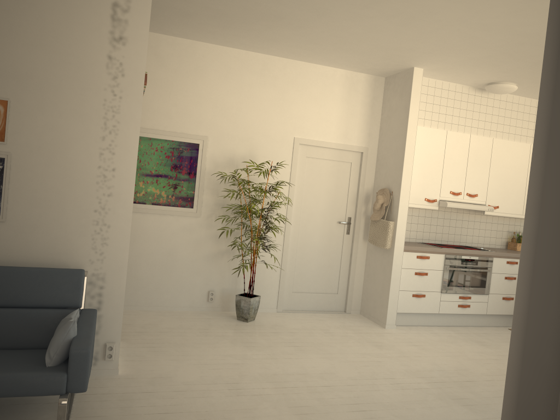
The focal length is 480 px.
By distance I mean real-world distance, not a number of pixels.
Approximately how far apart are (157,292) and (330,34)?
3.16 metres

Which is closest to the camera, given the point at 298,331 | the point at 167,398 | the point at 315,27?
the point at 167,398

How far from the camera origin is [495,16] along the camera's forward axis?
372 centimetres

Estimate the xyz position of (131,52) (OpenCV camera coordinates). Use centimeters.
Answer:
(-101, -105, 331)

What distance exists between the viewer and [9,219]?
10.3ft

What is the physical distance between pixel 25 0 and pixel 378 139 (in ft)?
13.1

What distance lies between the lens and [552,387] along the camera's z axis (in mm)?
429

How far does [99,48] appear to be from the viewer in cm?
325

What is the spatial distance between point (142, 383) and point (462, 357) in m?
3.00

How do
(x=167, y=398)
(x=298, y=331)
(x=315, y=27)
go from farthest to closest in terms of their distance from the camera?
(x=298, y=331)
(x=315, y=27)
(x=167, y=398)

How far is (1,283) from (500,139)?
18.3ft

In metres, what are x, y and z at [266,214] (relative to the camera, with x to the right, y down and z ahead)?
(-0.15, 0.09, 5.18)

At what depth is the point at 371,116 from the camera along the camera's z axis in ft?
19.2

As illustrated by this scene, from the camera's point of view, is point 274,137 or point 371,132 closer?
point 274,137

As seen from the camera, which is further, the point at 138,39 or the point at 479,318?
the point at 479,318

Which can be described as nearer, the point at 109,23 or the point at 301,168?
the point at 109,23

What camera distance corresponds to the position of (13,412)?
2.75m

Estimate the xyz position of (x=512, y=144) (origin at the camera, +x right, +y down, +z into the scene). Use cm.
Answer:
(294, -78, 612)

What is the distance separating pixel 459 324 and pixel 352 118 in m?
2.78

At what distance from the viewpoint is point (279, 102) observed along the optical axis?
5.48 metres

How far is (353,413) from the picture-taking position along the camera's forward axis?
10.5 feet

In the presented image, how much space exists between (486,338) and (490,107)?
2.78 m

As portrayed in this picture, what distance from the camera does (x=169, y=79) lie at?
200 inches
